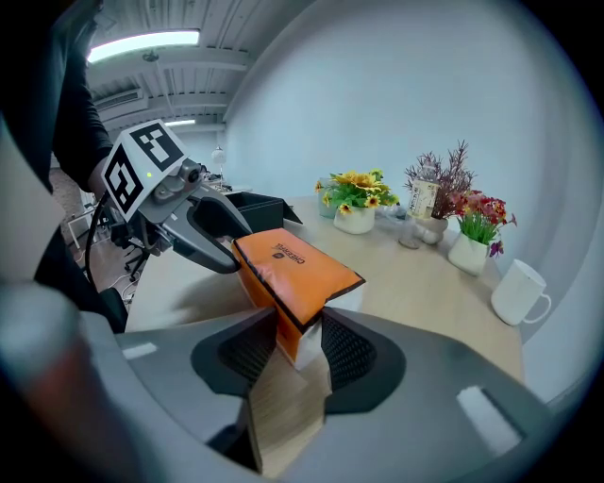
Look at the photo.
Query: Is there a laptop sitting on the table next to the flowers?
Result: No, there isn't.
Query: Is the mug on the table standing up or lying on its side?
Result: The mug is standing upright.
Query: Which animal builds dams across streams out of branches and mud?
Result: The beaver.
Query: Guess how far pixel (347, 149) is from the lens. No need to be exact.
Result: 871 mm.
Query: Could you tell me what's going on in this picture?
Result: Two grippers, one of them with black-and-white square markers on it, are at an orange and white pack on a light wooden table, with potted flowers and a white mug nearby.
